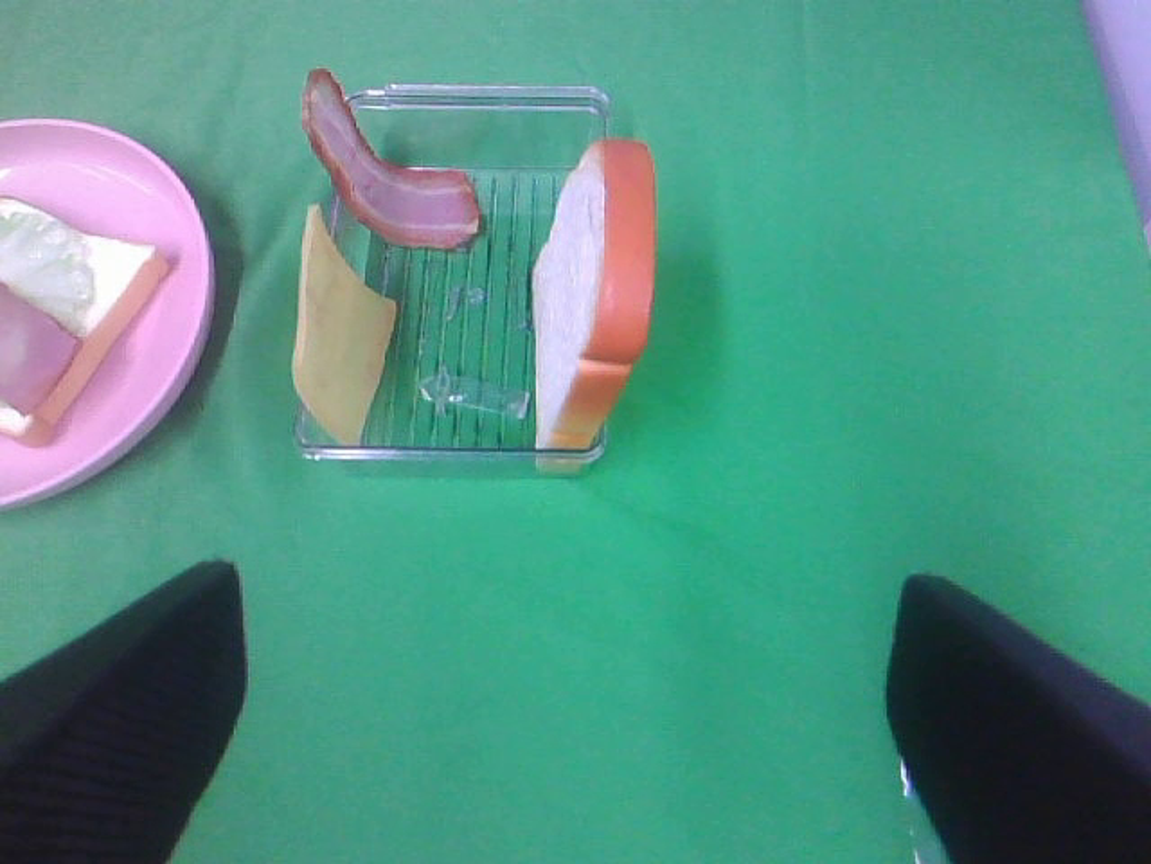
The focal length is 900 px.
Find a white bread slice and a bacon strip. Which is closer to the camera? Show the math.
White bread slice: pixel (594, 278), depth ~ 31.7 cm
Bacon strip: pixel (414, 206), depth ~ 47.2 cm
Compare the depths: 31.7 < 47.2
Closer: white bread slice
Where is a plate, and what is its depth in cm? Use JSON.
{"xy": [74, 170], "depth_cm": 47.8}
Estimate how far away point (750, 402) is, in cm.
43.4
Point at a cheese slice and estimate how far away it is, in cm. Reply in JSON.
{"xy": [346, 323], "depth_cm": 41.8}
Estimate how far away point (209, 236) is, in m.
0.474
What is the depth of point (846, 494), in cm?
41.7
